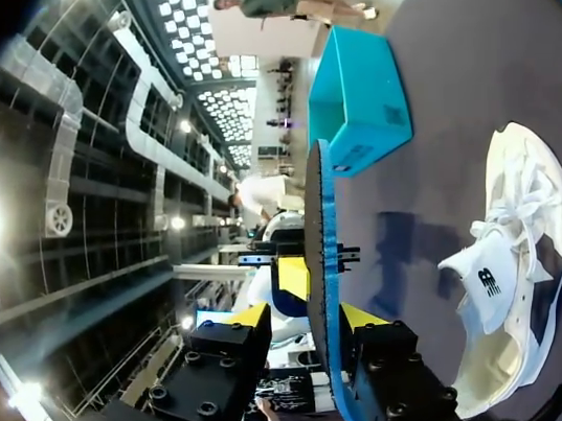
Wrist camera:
depth at the spot at (231, 352) - 0.2 ft
the spot at (147, 312) z distance from camera - 14.9 ft
the spot at (167, 170) distance from viewpoint - 18.7 ft
the spot at (157, 359) distance from lens - 13.7 ft
the spot at (445, 344) depth - 0.8 ft
